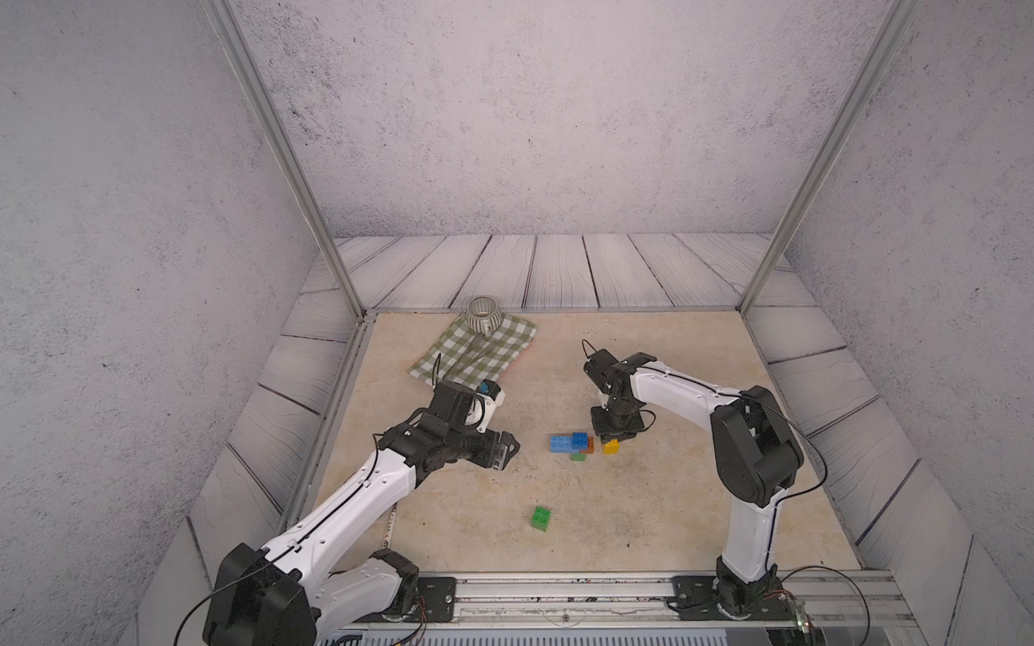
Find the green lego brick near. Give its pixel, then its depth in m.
(540, 518), 0.812 m
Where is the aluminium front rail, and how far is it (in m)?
(508, 604), 0.751 m
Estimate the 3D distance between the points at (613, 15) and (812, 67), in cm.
40.9
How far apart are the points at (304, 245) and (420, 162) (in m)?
0.356
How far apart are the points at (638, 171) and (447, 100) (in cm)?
45.1
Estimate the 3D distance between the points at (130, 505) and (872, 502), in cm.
126.3
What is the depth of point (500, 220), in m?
1.053
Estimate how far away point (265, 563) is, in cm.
41.2
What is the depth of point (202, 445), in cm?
67.4
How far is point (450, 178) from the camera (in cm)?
96.3
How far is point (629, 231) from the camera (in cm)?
107.5
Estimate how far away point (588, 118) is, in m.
0.863
